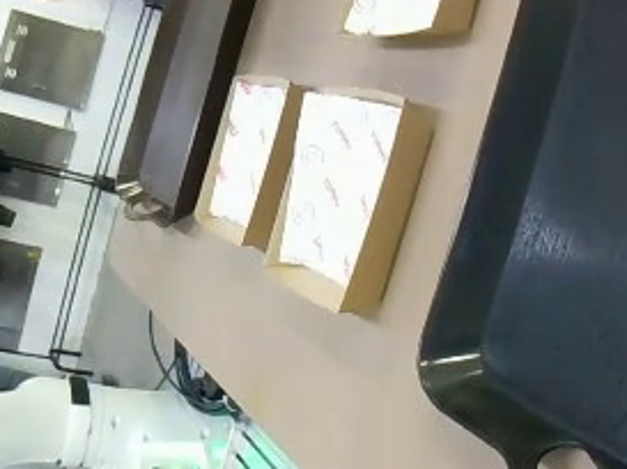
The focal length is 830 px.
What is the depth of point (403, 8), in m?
0.550
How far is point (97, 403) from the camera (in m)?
1.039
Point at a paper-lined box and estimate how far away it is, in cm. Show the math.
Position in the image: (244, 189)
Edge pixels: (229, 239), (274, 80)
Span in pixels = sqrt((274 - 229)^2 + (239 - 80)^2) = 165 px
Physical span: about 14.7 cm
Depth = focal length * physical span / span in pixels = 830 * 14.7 / 165 = 73.9 cm
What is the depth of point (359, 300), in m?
0.540
